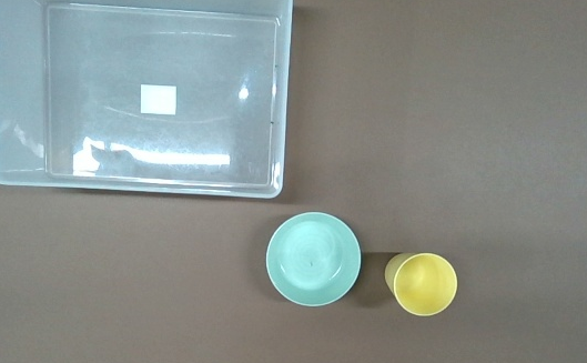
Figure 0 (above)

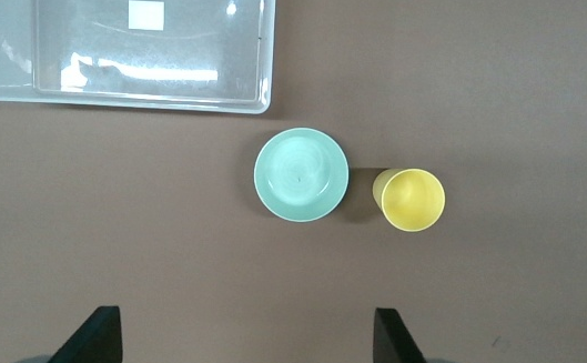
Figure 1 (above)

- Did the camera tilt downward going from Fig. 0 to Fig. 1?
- Yes.
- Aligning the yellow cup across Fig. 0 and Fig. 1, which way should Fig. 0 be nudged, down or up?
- Up.
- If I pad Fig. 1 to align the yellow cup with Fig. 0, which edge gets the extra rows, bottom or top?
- Top.
